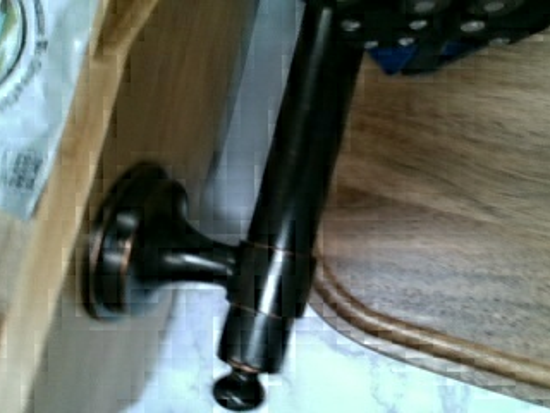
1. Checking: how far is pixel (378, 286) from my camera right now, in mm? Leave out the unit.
221
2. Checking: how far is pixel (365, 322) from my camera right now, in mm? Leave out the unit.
221
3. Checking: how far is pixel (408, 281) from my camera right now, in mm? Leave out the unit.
219
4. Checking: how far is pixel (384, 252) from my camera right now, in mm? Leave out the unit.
222
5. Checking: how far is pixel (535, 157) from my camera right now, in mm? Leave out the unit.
215
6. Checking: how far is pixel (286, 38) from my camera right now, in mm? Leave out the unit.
243
